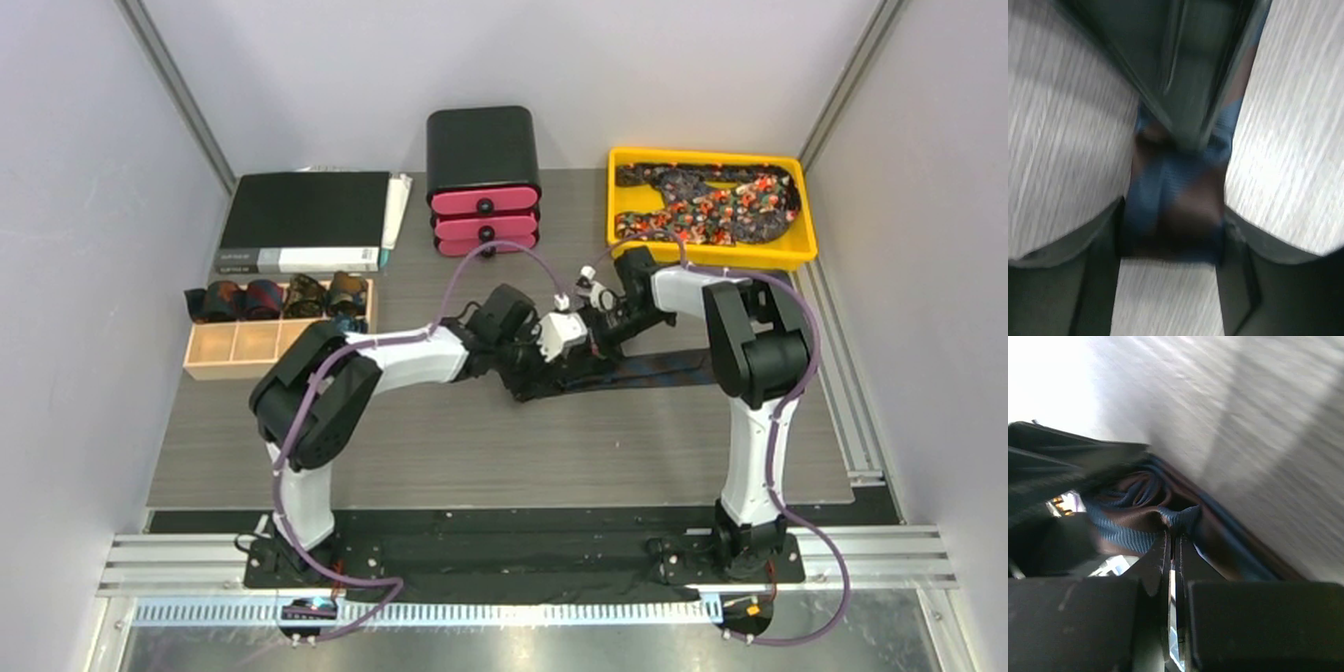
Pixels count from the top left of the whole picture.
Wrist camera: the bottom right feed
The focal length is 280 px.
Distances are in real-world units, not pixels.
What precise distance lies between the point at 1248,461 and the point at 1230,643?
0.074 m

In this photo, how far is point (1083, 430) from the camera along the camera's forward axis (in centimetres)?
27.4

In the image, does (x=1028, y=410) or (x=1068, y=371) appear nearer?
(x=1068, y=371)

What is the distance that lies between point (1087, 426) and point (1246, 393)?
0.678 ft

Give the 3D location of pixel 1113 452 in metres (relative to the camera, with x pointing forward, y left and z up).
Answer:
(0.146, 0.033, 0.027)

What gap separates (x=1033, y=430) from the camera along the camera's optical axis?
157mm

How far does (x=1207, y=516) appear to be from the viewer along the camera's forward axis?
0.131m

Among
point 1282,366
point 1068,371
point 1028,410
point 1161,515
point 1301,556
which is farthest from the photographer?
point 1028,410

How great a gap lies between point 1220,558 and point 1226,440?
0.059 meters

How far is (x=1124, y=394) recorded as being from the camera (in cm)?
15.2

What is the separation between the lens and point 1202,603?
0.034 m

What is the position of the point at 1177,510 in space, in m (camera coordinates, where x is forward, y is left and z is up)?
(0.141, -0.001, -0.003)

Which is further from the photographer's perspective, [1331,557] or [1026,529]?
[1026,529]

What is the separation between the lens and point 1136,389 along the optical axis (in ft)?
0.448

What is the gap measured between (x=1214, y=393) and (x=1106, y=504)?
0.087 metres

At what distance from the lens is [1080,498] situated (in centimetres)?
16.0

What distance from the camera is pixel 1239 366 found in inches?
3.04
